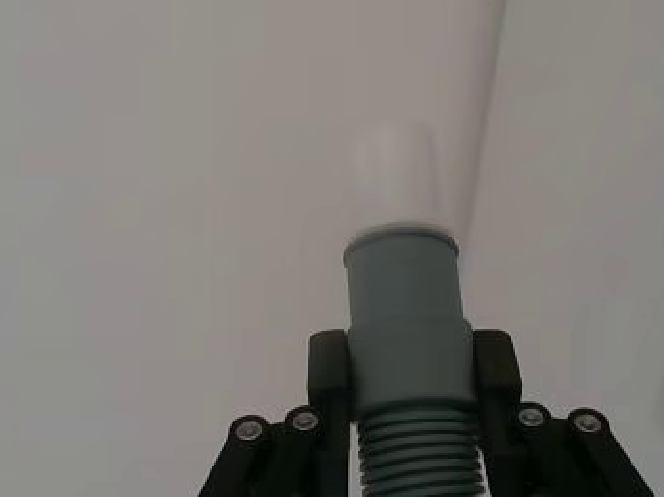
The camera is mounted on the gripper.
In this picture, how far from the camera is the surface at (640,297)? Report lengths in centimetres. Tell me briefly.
Depth: 28.6 centimetres.

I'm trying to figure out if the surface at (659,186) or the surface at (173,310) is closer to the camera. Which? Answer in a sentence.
The surface at (659,186) is closer.

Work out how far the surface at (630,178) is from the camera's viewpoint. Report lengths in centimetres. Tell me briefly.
About 32.2 centimetres from the camera.

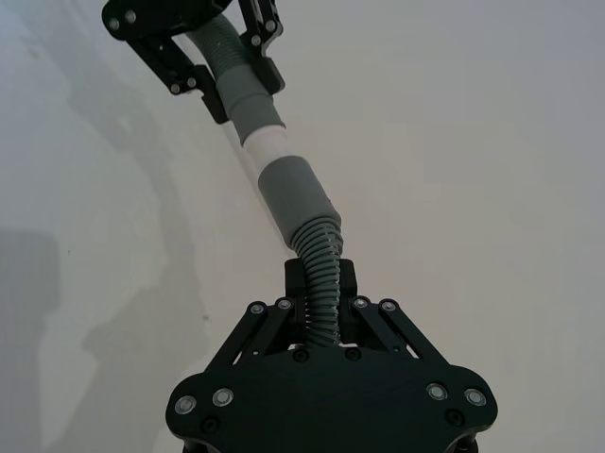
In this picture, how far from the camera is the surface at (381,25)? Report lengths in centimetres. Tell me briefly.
Depth: 49.1 centimetres.

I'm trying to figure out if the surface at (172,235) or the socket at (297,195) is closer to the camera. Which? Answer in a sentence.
The socket at (297,195) is closer.

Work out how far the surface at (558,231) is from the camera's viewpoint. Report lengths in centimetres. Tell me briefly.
About 43.3 centimetres from the camera.

